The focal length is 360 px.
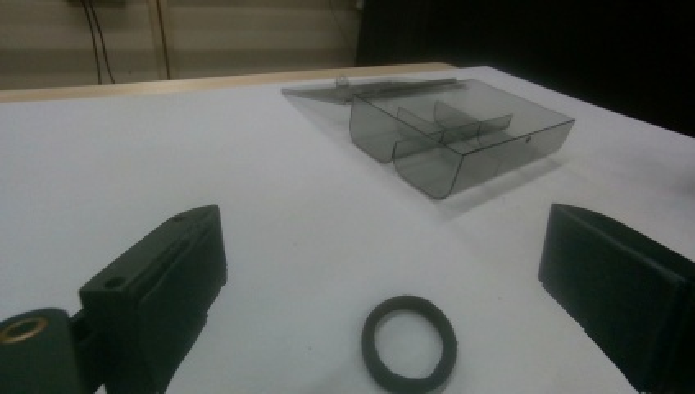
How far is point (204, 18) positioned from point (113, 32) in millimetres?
311

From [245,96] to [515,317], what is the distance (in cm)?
34.1

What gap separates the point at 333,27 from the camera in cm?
168.7

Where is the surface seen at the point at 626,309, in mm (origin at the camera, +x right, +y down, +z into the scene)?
(52, 21, 66)

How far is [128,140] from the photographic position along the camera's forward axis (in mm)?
289

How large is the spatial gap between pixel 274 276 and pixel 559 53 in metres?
0.941

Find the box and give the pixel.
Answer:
(458,140)

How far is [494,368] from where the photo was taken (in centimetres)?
16.6

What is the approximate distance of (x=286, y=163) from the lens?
0.292 m

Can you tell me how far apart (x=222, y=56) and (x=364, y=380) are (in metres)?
1.535

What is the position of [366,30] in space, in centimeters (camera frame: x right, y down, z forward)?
(7.7, -68.9, 146.4)

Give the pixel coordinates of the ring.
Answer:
(410, 342)

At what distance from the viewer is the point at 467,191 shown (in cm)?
29.2

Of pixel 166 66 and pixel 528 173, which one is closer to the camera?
pixel 528 173

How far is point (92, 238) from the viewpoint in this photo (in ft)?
0.652

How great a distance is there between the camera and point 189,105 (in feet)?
1.176

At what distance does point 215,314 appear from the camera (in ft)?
0.558

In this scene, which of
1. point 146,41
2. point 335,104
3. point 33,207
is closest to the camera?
point 33,207
